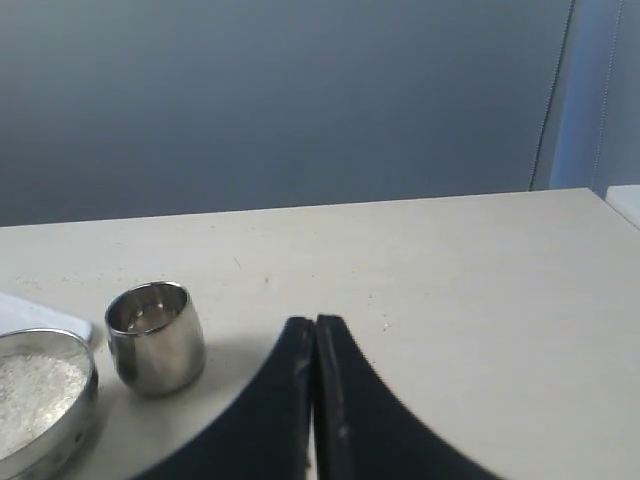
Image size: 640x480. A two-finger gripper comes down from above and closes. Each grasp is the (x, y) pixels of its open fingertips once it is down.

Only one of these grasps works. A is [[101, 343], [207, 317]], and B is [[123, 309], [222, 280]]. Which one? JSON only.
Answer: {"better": "A", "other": "slips"}

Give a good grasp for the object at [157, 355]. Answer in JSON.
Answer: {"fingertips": [[97, 353], [208, 314]]}

